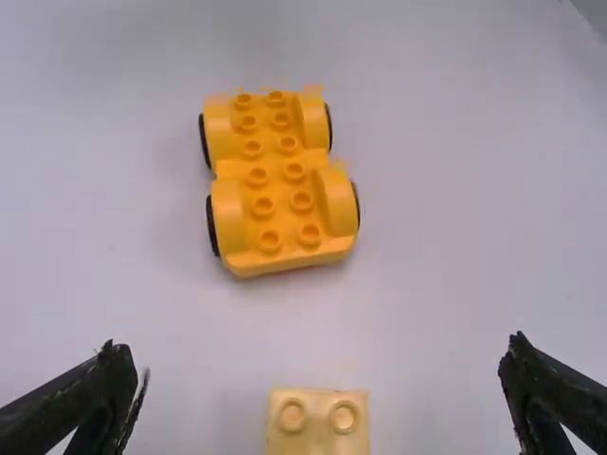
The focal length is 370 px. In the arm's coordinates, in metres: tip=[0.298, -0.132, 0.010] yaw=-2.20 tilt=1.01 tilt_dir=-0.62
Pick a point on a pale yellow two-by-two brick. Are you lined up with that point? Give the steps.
Pale yellow two-by-two brick: pixel (317, 424)
Where the gripper would land if lowered straight down: (314, 384)
Gap right in the image ≈ 0.001 m
Gap up in the image ≈ -0.012 m
Image right, in the arm's axes = (cos(yaw), sin(yaw)) = (cos(-2.20), sin(-2.20)) = (-0.589, -0.808)
Image up, in the arm's axes = (-sin(yaw), cos(yaw)) = (0.808, -0.589)
Move = gap right * image right + gap up * image up = 0.001 * (-0.589, -0.808) + (-0.012) * (0.808, -0.589) = (-0.010, 0.006) m
New position = tip + move = (0.298, -0.132) + (-0.010, 0.006) = (0.288, -0.126) m
Length of the move = sqrt((-0.010)^2 + 0.006^2) = 0.012 m
Lined up (within 0.02 m)? 0.012 < 0.02, so yes
